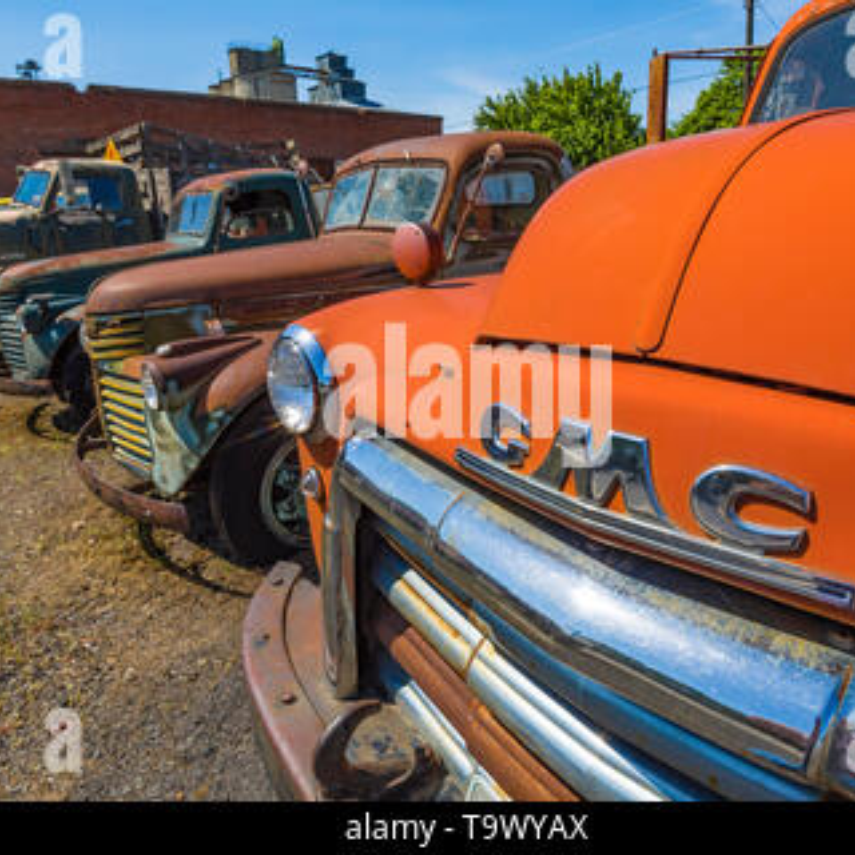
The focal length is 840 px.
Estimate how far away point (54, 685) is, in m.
2.386
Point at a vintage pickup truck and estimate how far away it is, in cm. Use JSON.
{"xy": [239, 316], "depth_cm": 337.1}
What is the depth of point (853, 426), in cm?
113.3
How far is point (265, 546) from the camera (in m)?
2.844
